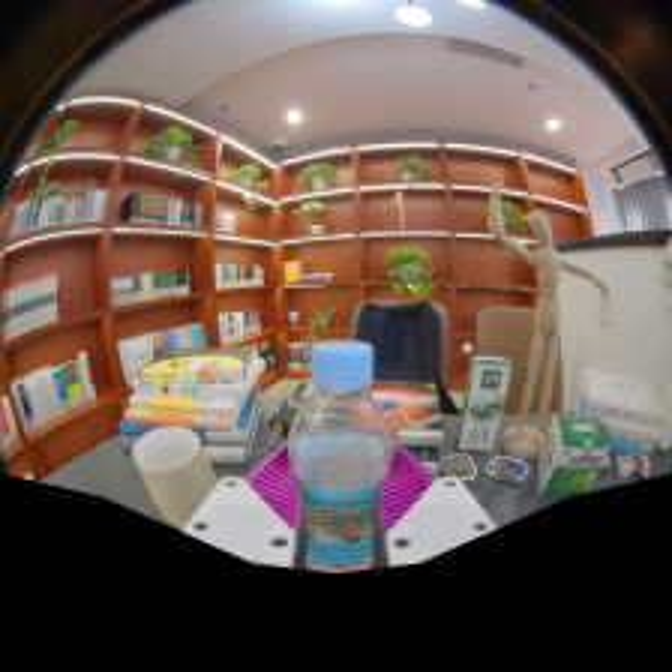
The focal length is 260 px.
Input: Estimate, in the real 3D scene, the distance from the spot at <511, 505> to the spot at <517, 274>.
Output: Measured in 3D, the distance from the spot at <511, 505> to the spot at <517, 274> is 2.29 m.
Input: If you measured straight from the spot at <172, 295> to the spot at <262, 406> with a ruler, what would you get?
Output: The segment joining the spot at <172, 295> and the spot at <262, 406> has a length of 1.38 m.
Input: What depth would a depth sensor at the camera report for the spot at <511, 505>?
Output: The spot at <511, 505> sits 0.19 m from the camera.
